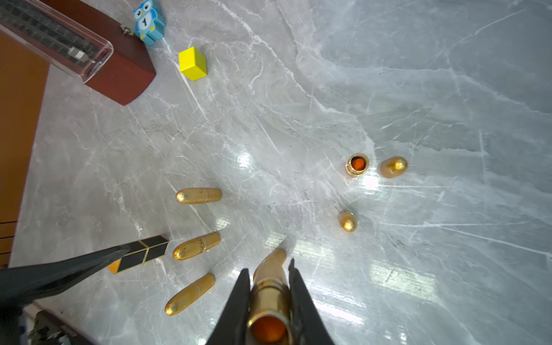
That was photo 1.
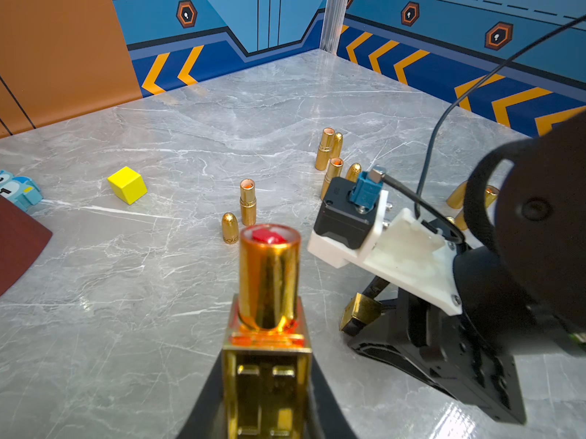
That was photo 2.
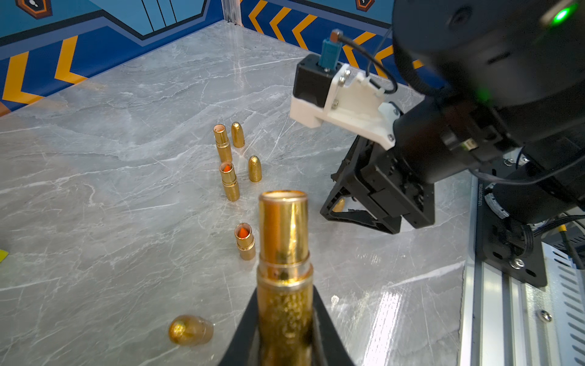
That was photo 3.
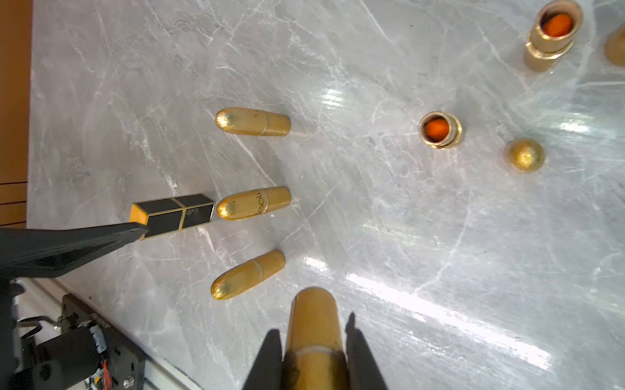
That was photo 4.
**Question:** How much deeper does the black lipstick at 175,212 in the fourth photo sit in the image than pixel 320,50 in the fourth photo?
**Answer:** 38 mm

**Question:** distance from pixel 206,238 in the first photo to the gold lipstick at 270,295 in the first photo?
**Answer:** 195 mm

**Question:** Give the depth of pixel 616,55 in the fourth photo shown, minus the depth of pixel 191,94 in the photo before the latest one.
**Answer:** -251 mm

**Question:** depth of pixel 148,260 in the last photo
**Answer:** 398 mm

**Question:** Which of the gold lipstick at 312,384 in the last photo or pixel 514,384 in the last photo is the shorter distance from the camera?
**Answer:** the gold lipstick at 312,384 in the last photo

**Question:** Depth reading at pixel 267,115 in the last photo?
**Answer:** 248 mm

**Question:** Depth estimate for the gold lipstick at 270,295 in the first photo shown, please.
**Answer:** 79 mm

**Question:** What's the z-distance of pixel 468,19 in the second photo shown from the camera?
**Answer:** 557 mm

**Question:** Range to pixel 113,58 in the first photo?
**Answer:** 299 mm

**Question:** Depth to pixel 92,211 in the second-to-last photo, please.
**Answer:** 260 mm

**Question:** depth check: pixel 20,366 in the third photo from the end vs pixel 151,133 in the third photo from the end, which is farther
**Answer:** pixel 151,133 in the third photo from the end

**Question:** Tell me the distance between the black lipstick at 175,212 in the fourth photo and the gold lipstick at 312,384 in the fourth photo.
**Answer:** 245 mm

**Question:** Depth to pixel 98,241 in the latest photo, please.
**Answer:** 198 mm

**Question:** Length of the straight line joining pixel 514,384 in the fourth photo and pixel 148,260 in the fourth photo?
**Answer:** 379 mm

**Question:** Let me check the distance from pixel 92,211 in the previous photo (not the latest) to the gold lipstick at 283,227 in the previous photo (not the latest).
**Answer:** 315 mm

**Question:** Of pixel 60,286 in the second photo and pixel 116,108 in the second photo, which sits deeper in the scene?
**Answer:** pixel 116,108 in the second photo

